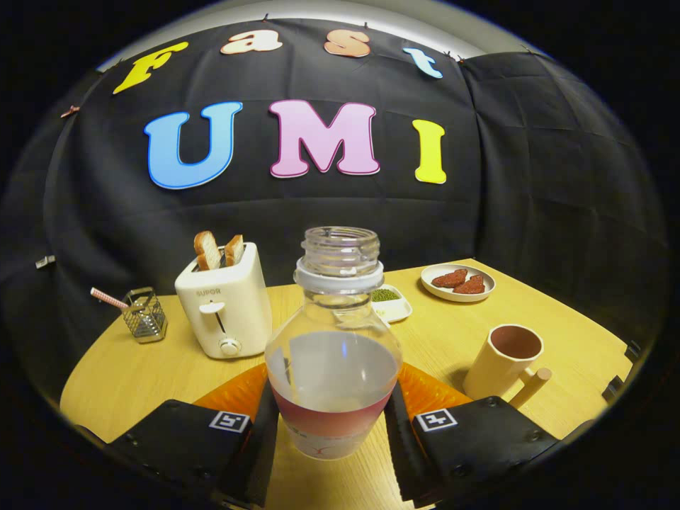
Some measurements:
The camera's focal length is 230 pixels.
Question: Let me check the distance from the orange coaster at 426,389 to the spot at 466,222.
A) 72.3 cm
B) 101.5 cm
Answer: B)

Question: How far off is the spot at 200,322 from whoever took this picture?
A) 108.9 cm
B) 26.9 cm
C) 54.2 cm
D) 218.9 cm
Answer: B)

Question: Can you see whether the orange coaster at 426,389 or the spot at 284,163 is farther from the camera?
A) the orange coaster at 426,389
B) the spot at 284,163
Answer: B)

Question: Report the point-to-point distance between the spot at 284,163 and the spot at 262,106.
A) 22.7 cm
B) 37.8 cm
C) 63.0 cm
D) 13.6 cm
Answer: A)

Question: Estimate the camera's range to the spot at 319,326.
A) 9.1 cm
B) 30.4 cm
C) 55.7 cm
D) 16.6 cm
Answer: A)

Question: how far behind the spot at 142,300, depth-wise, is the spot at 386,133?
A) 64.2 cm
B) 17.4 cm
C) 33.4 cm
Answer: C)

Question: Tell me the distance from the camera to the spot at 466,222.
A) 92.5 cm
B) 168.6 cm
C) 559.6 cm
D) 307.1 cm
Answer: A)

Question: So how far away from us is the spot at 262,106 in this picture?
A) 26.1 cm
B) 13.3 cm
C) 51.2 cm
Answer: C)

